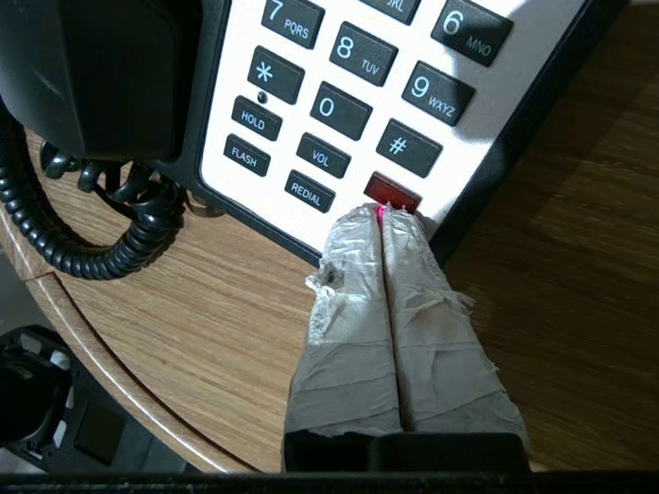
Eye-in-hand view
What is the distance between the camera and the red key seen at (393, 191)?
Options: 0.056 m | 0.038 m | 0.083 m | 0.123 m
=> 0.123 m
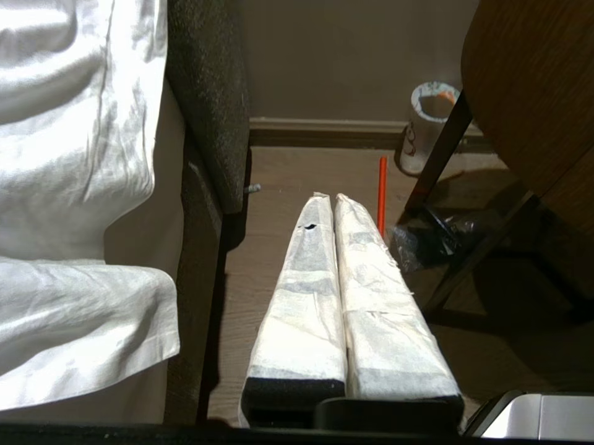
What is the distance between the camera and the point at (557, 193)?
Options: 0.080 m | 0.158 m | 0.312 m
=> 0.312 m
